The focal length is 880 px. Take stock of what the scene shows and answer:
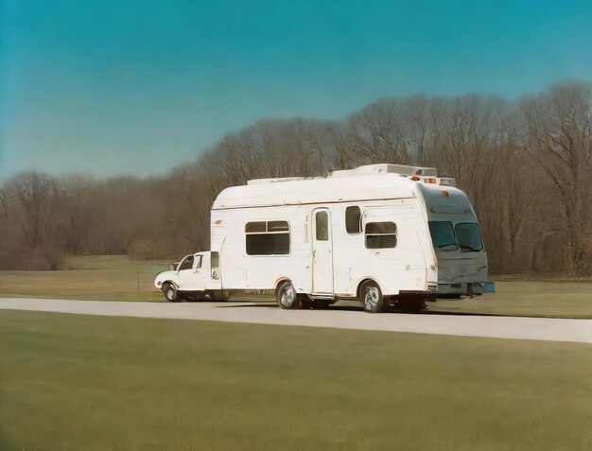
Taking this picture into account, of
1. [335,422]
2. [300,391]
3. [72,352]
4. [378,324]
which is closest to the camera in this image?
[335,422]

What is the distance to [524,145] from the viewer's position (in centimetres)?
1312

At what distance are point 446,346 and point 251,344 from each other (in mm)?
2508

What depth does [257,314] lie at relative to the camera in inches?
599

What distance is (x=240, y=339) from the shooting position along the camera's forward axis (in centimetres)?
1188

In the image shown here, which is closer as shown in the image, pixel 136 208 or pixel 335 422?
pixel 335 422

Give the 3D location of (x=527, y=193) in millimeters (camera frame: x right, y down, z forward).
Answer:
(3517, -489, 13414)

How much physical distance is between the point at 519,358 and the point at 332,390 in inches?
103

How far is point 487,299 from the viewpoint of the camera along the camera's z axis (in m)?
15.1

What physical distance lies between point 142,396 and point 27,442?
5.74ft

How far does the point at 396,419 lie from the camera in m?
6.92

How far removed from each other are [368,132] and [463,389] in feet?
19.2

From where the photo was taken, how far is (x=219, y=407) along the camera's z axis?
7535 millimetres

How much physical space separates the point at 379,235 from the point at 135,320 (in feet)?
14.0

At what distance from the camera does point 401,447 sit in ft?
20.0

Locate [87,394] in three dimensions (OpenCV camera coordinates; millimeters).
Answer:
(-1953, 1585, 8258)

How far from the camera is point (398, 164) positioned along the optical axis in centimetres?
1443

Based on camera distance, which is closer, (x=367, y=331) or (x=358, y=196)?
(x=367, y=331)

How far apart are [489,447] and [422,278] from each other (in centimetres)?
818

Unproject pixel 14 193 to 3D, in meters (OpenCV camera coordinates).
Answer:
(-3.91, -0.45, 12.25)

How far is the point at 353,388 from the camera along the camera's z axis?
833 centimetres

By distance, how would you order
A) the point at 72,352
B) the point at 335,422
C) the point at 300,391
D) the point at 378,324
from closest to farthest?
the point at 335,422 → the point at 300,391 → the point at 72,352 → the point at 378,324

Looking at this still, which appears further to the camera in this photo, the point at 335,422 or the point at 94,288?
the point at 94,288
